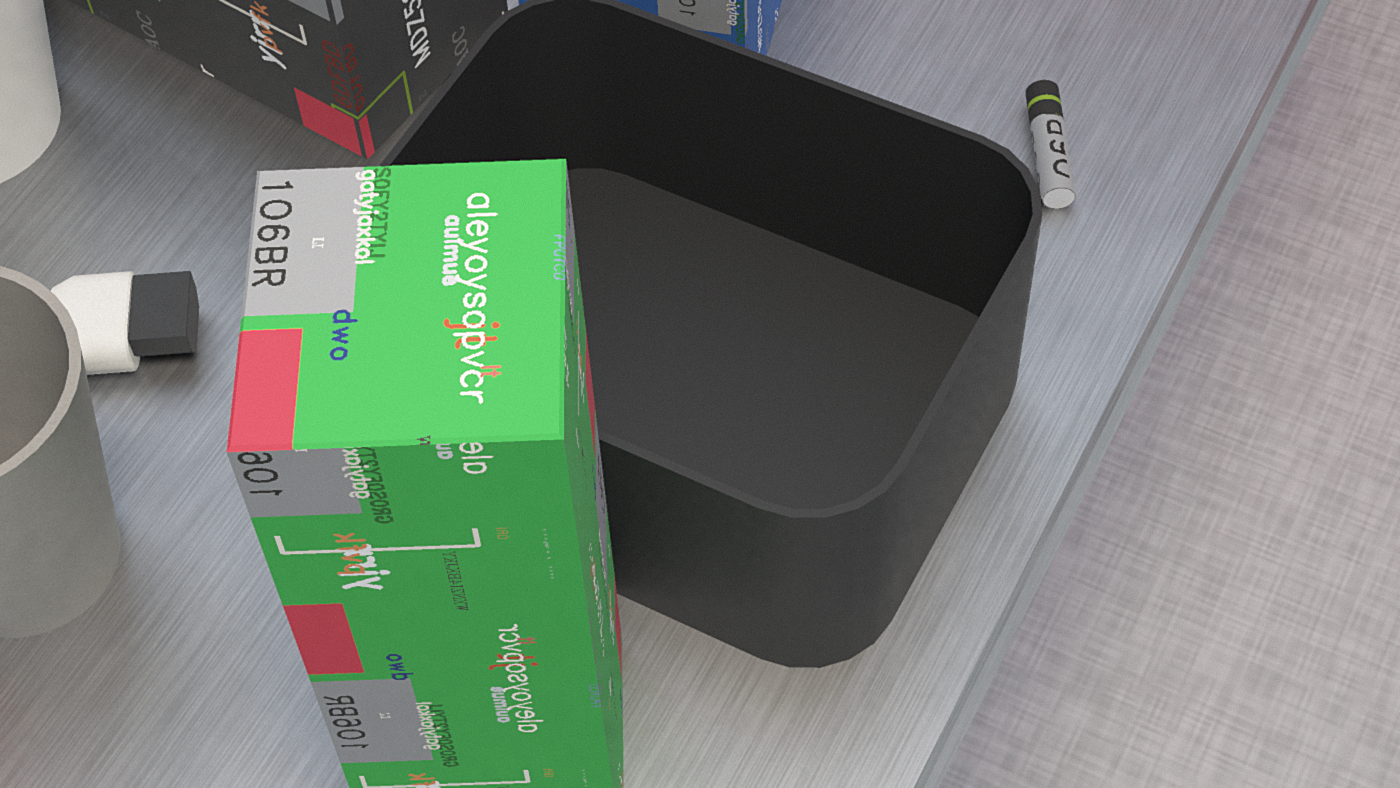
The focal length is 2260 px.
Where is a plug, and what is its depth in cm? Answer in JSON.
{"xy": [131, 316], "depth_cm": 65.6}
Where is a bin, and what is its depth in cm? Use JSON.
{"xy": [761, 310], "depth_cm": 66.6}
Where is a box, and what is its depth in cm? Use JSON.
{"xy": [433, 471], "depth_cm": 41.4}
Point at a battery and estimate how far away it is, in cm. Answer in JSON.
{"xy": [1050, 144], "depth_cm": 69.0}
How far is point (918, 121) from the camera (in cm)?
61.0
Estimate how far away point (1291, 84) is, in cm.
187.3
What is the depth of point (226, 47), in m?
0.708
